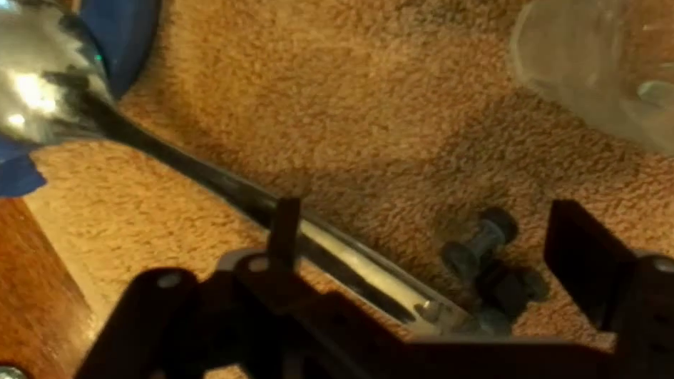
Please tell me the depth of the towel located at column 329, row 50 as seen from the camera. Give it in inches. 6.4
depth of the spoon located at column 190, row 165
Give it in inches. 6.0
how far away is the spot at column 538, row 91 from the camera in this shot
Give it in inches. 6.5
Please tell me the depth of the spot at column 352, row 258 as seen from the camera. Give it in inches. 6.5
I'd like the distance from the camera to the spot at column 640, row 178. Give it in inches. 7.1
